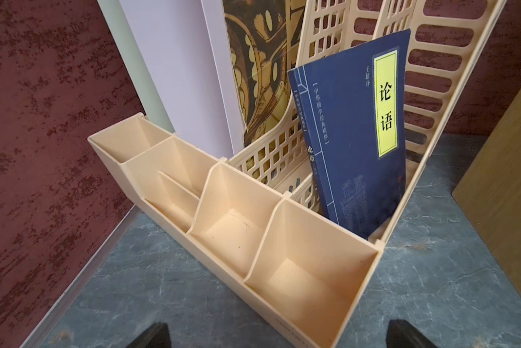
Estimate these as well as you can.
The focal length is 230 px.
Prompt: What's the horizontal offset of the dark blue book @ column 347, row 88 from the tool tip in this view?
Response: right: 62 millimeters

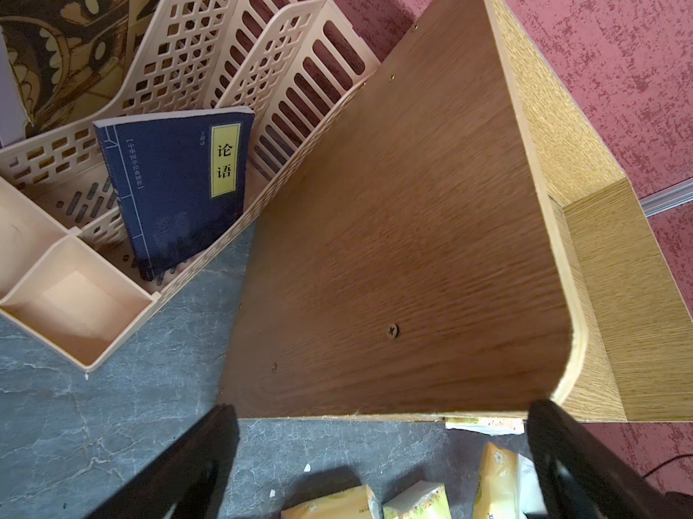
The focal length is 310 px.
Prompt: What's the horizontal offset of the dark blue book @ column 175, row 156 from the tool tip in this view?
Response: left: 200 millimeters

